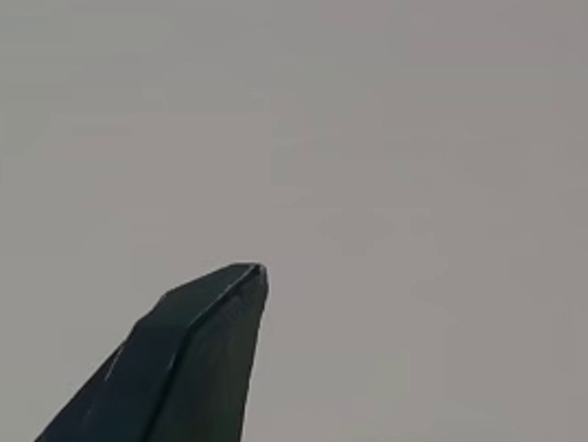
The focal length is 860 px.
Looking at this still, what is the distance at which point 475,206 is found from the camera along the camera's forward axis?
0.241m

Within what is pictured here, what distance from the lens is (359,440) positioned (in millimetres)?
183

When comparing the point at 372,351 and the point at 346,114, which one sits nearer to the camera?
the point at 372,351

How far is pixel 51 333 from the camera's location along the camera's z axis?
0.221m

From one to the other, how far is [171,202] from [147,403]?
0.176 m

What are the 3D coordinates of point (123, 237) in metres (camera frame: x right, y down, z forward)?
(-0.047, 0.005, 0.249)

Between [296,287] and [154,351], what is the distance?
5.14 inches

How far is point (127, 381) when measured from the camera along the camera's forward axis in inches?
3.54

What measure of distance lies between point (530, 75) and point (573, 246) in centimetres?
9.5

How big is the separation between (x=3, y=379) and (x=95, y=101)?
13.0cm

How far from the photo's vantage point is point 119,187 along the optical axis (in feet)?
0.881

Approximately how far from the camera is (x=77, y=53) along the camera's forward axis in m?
0.345

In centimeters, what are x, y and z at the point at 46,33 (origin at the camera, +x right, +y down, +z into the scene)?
(-9.9, -7.5, 36.2)

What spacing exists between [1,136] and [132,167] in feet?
0.176

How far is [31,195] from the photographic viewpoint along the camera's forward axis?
27.0 cm

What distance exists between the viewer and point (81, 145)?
291mm

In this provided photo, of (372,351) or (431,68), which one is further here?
(431,68)

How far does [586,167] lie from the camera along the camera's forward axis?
25.0cm

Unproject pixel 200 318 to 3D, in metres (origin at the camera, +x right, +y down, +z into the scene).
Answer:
(-0.010, 0.011, 0.099)

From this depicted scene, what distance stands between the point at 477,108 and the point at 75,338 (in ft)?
0.482
